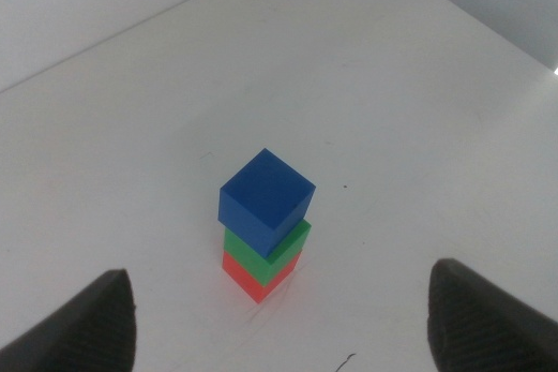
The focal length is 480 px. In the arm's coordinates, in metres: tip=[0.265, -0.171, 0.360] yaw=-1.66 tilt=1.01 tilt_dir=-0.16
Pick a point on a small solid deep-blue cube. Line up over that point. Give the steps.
Small solid deep-blue cube: pixel (265, 196)
Going straight down, the gripper lands: below the image
Error right in the image ≈ 0.008 m
Error up in the image ≈ 0.144 m
Image right, in the arm's axes = (cos(yaw), sin(yaw)) = (cos(-1.66), sin(-1.66)) = (-0.089, -0.996)
Image up, in the arm's axes = (-sin(yaw), cos(yaw)) = (0.996, -0.089)
Move = error right × image right + error up × image up = 0.008 × (-0.089, -0.996) + 0.144 × (0.996, -0.089) = (0.143, -0.021) m
Target = tip + move = (0.265, -0.171) + (0.143, -0.021) = (0.408, -0.192) m
Distance to move = √(0.143² + (-0.021)²) = 0.145 m
Lined up before the move (within 0.02 m)? 0.145 ≥ 0.02, so no
